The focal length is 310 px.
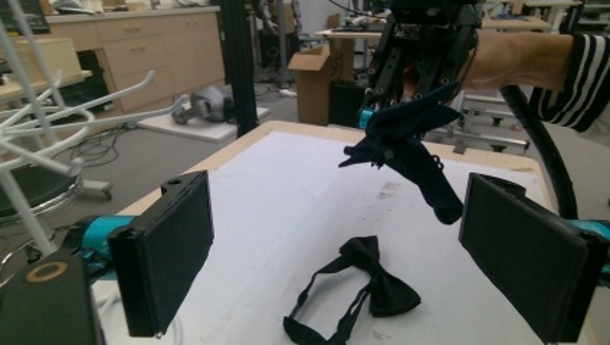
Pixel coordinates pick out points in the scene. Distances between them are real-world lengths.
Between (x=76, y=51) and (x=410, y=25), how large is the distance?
2.630 meters

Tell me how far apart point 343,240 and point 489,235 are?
30.3 cm

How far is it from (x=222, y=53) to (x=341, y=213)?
340.1 centimetres

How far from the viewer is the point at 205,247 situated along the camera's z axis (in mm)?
90

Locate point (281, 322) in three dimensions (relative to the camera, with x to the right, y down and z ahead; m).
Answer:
(-0.021, 0.140, 0.287)

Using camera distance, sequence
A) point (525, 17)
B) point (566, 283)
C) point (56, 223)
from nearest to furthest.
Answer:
point (566, 283) < point (56, 223) < point (525, 17)

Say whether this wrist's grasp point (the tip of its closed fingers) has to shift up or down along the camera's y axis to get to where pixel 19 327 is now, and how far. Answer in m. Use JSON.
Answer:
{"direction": "down", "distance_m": 0.016}

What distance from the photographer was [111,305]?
12.09 inches

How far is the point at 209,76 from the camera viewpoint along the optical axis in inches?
129.81

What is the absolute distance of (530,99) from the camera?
1.039ft

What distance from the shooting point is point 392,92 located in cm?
26.5

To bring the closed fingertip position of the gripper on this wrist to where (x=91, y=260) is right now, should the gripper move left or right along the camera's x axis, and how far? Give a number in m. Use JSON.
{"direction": "left", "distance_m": 0.058}

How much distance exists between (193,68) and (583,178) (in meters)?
3.169

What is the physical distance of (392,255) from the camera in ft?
1.171

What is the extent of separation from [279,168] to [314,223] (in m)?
0.161

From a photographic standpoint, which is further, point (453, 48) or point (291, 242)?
point (291, 242)

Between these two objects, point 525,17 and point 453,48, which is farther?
point 525,17

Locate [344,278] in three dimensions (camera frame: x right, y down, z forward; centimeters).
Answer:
(4.3, 11.4, 32.9)

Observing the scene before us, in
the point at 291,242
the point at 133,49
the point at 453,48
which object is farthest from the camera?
the point at 133,49

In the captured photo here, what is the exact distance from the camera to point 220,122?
95.88 inches

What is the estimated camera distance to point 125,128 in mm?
2488

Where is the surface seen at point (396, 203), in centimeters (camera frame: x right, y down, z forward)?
(13.2, 4.7, 44.5)

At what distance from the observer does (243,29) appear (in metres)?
1.329

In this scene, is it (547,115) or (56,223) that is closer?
(547,115)

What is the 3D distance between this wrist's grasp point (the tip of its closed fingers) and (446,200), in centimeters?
12.2

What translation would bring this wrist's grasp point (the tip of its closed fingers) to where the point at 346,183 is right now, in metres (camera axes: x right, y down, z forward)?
(0.056, 0.013, 0.384)

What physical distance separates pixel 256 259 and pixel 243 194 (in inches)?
5.54
